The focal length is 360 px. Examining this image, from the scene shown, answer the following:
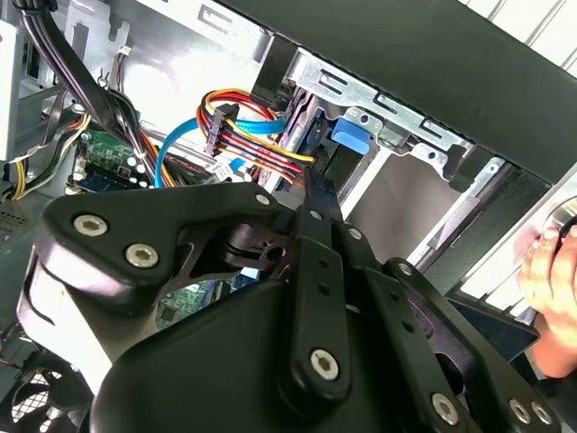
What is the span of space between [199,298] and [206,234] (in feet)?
1.085

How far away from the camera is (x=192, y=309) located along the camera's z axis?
1.364 ft

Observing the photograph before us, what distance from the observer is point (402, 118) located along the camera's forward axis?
0.465 feet

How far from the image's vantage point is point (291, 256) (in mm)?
95

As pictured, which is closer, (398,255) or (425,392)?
(425,392)

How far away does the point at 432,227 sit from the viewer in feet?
0.563

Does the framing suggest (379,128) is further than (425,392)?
Yes

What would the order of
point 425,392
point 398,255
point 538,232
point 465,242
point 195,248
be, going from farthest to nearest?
point 538,232 → point 398,255 → point 465,242 → point 195,248 → point 425,392

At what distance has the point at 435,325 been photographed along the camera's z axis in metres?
0.105

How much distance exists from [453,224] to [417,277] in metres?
0.061

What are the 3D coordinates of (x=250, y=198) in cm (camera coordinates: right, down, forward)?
(-1.1, -0.5, 10.9)

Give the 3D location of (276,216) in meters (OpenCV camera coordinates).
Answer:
(-0.004, 0.001, 0.114)

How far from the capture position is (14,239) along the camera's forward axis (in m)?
0.298

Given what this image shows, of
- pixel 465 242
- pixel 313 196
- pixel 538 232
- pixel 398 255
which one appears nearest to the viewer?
pixel 313 196

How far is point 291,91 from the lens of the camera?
0.879 ft

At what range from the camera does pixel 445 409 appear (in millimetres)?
66

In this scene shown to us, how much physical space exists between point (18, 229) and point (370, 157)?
12.13 inches

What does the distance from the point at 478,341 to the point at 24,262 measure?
0.381 meters

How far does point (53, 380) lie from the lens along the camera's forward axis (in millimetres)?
344

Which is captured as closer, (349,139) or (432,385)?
(432,385)

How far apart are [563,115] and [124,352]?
0.166m

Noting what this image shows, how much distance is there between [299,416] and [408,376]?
0.024 meters

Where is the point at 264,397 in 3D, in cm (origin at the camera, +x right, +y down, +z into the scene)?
(-0.4, 3.2, 6.1)
